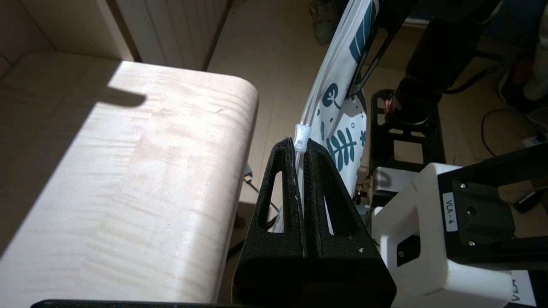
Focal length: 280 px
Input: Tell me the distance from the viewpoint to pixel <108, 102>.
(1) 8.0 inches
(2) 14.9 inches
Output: 2
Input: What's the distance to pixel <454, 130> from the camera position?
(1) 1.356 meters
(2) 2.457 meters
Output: 1
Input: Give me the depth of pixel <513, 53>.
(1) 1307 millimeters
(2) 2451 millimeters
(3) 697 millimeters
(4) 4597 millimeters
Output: 1
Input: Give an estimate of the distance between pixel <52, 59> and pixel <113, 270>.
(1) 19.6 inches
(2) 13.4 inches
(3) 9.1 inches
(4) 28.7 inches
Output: 2
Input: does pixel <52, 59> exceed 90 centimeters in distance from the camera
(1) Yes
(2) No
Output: 2
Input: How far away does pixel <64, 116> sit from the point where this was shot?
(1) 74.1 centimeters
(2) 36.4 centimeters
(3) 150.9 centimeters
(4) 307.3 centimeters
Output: 2
